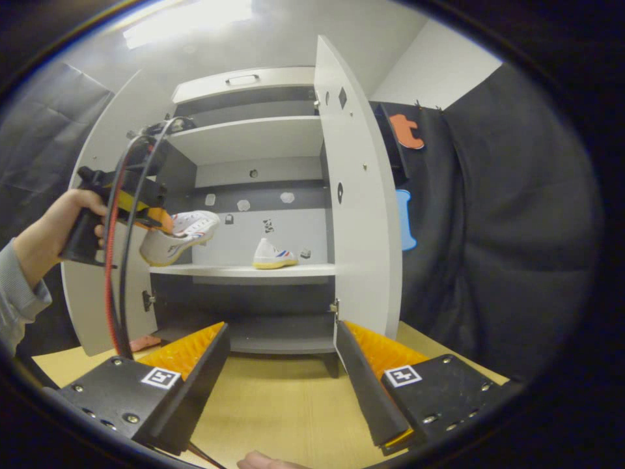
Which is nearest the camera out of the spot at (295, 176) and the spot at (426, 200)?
spot at (295, 176)
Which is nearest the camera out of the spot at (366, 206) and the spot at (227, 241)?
spot at (366, 206)
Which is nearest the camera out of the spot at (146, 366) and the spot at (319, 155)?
spot at (146, 366)
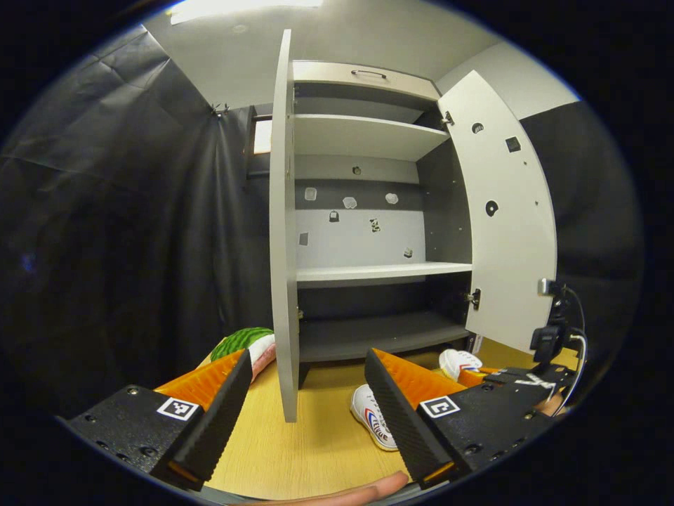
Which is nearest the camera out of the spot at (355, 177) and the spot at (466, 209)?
spot at (466, 209)
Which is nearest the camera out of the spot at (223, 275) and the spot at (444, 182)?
spot at (444, 182)
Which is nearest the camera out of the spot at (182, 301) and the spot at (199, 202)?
spot at (182, 301)
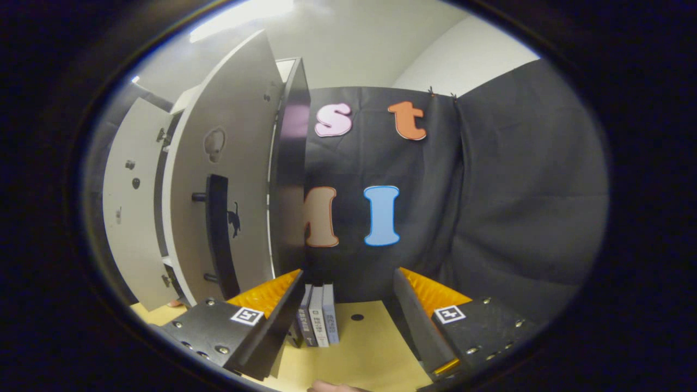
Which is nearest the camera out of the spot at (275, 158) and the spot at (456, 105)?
spot at (275, 158)
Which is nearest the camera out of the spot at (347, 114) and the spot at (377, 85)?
spot at (347, 114)
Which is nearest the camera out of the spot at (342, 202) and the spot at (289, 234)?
spot at (289, 234)
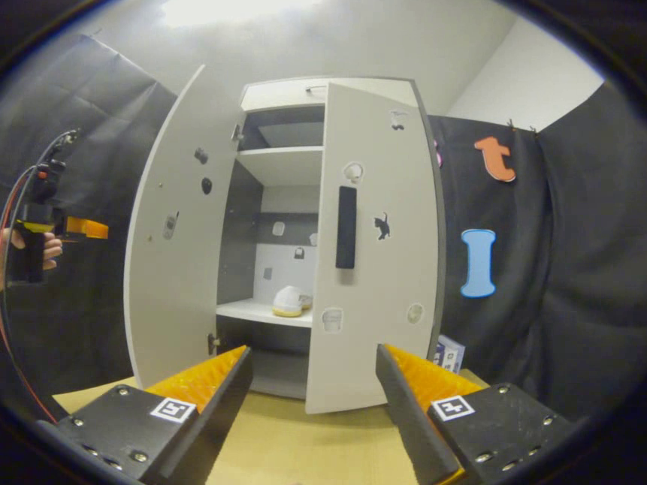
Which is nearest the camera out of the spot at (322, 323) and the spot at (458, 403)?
spot at (458, 403)
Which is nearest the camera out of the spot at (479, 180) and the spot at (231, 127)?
spot at (231, 127)
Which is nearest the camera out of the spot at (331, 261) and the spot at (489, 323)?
spot at (331, 261)
